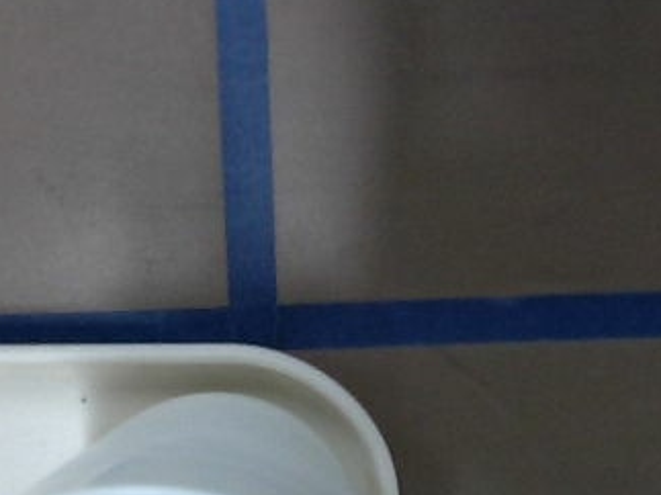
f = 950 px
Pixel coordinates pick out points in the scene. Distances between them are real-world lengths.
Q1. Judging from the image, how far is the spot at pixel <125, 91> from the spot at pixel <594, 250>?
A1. 101 mm

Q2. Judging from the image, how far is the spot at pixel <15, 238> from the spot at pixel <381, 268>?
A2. 75 mm

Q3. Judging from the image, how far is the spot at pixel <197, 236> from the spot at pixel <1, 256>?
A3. 40 mm

